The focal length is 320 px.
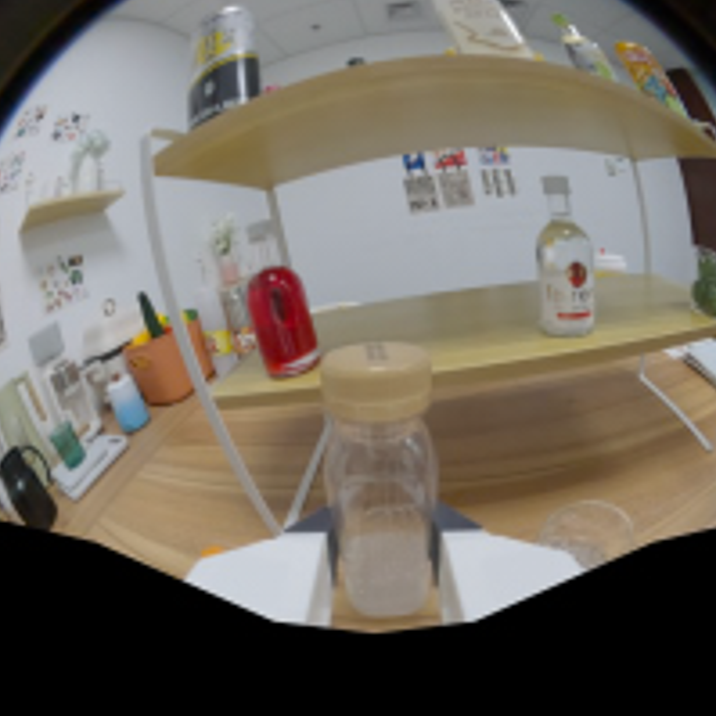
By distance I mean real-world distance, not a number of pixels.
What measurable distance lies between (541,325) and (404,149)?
0.703ft

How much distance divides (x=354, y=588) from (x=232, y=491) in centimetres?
27.6

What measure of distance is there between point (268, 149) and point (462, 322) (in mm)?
198

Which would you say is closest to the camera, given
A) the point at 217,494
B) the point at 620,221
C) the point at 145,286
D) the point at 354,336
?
the point at 354,336

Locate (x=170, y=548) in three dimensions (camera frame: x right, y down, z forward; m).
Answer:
(-0.204, 0.205, 0.243)

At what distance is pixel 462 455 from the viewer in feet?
1.032

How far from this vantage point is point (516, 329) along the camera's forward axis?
190 millimetres

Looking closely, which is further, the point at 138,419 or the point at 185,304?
the point at 185,304

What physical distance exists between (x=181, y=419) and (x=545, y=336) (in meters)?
0.609

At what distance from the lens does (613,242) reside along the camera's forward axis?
1.547 metres

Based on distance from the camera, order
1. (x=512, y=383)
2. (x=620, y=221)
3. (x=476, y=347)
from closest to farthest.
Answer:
(x=476, y=347), (x=512, y=383), (x=620, y=221)

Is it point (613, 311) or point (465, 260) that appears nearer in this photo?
point (613, 311)

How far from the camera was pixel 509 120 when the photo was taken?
6.77 inches

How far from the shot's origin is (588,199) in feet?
4.850

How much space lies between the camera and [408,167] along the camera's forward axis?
1662mm

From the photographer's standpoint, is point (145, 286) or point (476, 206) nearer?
point (145, 286)

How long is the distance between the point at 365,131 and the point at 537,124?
148 mm

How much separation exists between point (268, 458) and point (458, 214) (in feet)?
6.033

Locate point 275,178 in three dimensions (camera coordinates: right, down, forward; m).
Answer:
(-0.087, -0.183, 0.276)

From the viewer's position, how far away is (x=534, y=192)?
1.562m

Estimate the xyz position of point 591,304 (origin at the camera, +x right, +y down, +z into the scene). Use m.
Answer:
(0.139, -0.032, 0.148)

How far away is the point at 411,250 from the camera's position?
1.869 m

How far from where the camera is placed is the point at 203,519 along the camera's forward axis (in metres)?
0.287
